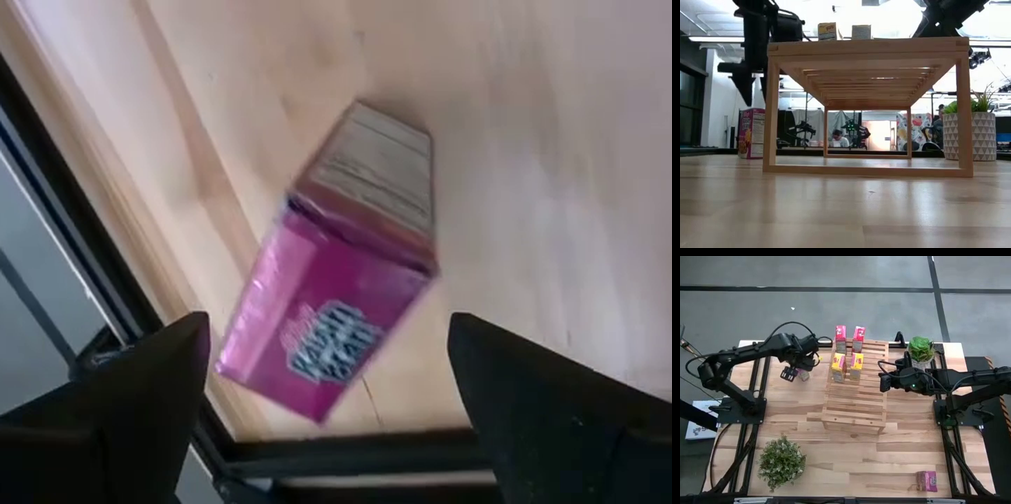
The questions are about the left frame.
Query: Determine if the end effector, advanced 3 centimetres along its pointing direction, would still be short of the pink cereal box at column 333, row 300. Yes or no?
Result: No.
